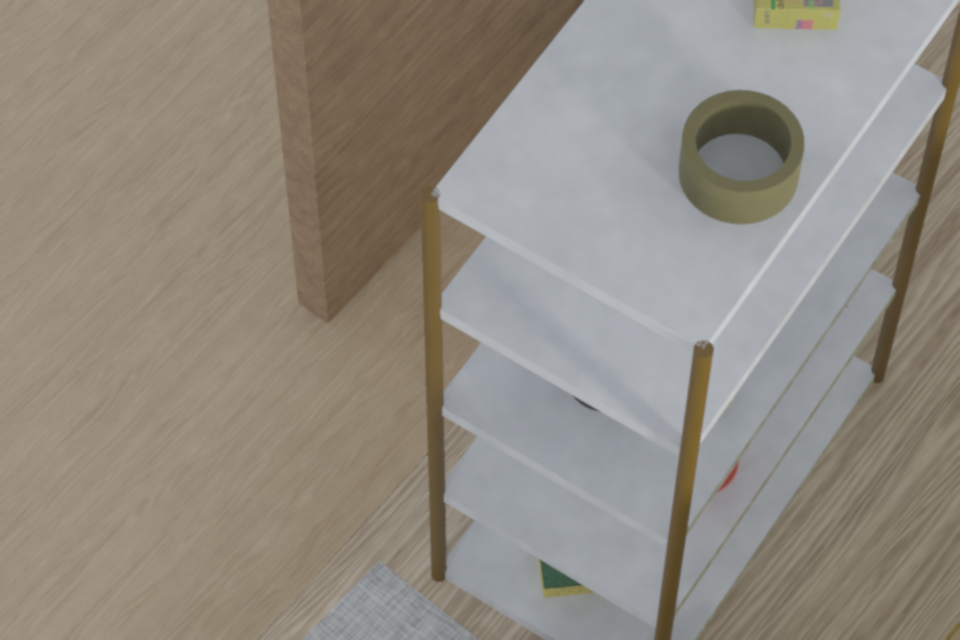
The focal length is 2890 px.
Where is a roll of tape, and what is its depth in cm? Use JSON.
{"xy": [749, 121], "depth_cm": 233.5}
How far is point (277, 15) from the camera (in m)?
3.523
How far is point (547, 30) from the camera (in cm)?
417.2
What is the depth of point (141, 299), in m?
4.150
